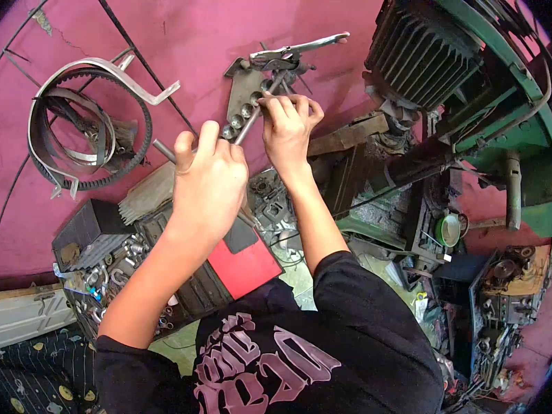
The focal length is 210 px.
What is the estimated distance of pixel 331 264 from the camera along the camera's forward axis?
1.177 feet

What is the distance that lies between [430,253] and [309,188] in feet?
2.572

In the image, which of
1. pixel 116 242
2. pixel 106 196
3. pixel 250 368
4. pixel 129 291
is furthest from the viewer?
pixel 116 242

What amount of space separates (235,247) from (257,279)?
126 mm

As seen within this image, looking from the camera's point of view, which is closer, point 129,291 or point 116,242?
point 129,291

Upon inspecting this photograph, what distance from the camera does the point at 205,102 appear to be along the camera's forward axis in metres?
0.510

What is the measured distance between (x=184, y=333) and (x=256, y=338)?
4.630 feet

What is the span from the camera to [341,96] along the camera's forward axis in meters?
0.933

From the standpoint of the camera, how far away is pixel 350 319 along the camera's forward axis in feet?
0.884

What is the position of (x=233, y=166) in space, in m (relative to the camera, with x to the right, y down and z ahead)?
(-0.044, -0.042, 0.217)

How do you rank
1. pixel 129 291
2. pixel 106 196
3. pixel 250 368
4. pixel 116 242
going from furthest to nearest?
pixel 116 242 → pixel 106 196 → pixel 250 368 → pixel 129 291

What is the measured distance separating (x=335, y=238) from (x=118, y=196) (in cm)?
68.5

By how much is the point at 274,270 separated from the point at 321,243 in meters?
0.302

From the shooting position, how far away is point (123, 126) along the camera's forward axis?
0.340m

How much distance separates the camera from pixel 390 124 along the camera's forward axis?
156.8cm

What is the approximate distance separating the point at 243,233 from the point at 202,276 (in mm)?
209

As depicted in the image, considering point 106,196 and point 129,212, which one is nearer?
point 106,196

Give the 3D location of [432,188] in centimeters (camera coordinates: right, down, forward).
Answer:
(67.7, -8.0, 73.2)

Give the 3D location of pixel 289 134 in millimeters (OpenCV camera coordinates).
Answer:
(20, -110, 310)

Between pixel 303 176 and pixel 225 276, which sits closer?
pixel 303 176

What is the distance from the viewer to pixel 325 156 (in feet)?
4.507

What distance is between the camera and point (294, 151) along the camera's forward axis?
342mm

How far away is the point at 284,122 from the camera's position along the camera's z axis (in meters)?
0.302
